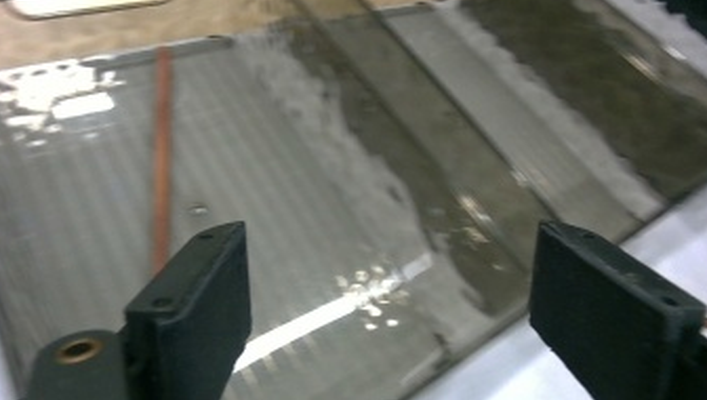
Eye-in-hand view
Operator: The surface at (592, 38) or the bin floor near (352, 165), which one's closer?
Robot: The nearer one is the bin floor near (352, 165).
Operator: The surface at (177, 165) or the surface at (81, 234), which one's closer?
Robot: The nearer one is the surface at (81, 234).
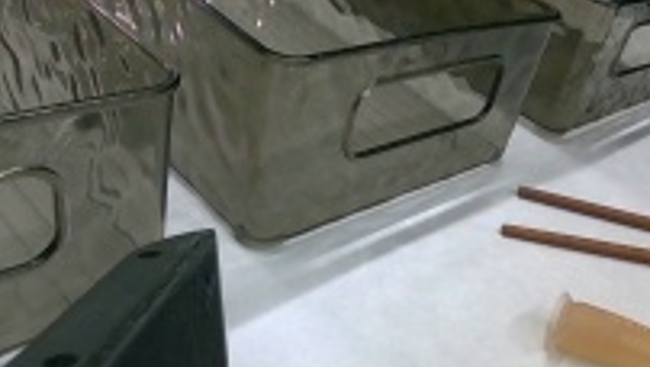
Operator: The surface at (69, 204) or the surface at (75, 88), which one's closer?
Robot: The nearer one is the surface at (69, 204).
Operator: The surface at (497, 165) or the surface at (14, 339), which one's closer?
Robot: The nearer one is the surface at (14, 339).
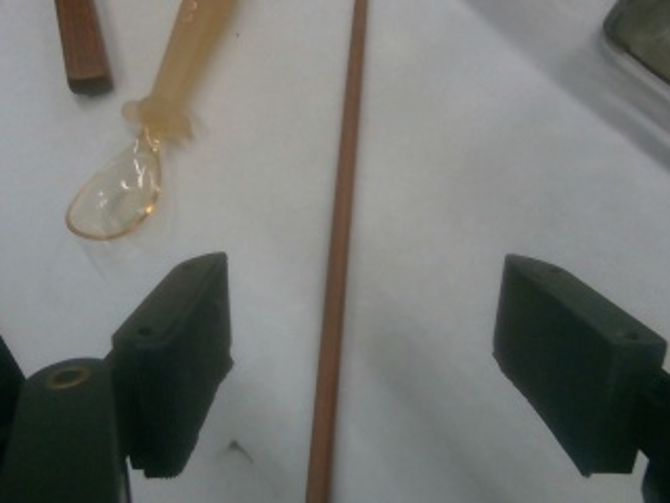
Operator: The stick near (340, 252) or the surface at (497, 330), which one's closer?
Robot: The nearer one is the surface at (497, 330).
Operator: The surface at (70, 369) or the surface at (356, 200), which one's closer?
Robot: The nearer one is the surface at (70, 369).
